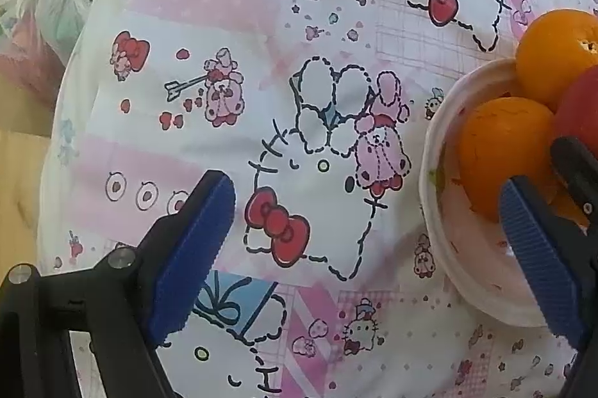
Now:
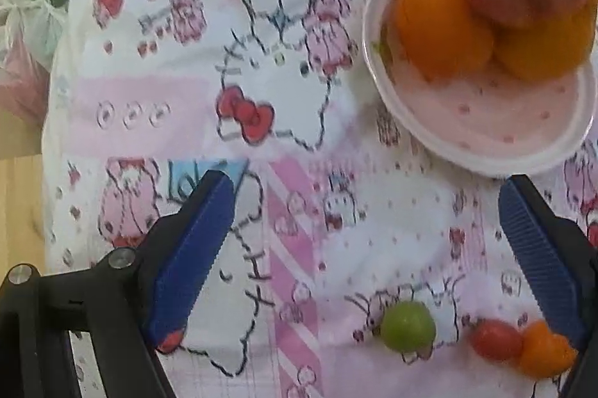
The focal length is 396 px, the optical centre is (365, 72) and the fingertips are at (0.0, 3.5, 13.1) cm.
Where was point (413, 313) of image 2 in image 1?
out of view
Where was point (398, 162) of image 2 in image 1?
[428, 295]
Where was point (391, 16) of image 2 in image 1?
[454, 137]
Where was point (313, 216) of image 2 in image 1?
[333, 342]
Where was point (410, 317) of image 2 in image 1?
out of view
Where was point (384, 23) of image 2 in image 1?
[446, 143]
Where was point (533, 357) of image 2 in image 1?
out of view
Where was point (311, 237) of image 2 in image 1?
[328, 360]
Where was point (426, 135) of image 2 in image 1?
[464, 279]
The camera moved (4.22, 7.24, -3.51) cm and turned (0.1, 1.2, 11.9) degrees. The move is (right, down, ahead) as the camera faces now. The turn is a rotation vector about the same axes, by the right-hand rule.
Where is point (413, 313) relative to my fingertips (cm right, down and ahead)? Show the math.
Match in image 1: out of view, so can't triangulate
Depth by eye ≈ 19.3 cm
Right of the camera ≈ 2.7 cm
Down from the camera ≈ 13.7 cm
Offset = (right, down, depth) - fingertips = (2.7, 13.7, 19.3) - (0.0, 3.5, 13.1) = (2.7, 10.2, 6.2) cm
Between the fingers? no
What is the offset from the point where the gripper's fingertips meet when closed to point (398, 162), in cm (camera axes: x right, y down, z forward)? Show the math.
Match in image 1: (428, 295)
Lens distortion: too large to triangulate
Depth by eye ≈ 25.8 cm
Right of the camera = (x - centre x) × depth / focal length = (398 - 365) × 25.8 / 396 = 2.1 cm
Down from the camera = (y - centre y) × depth / focal length = (162 - 72) × 25.8 / 396 = 5.9 cm
Offset = (right, down, depth) - fingertips = (2.1, 5.9, 25.8) - (0.0, 3.5, 13.1) = (2.1, 2.4, 12.7) cm
Between the fingers? no
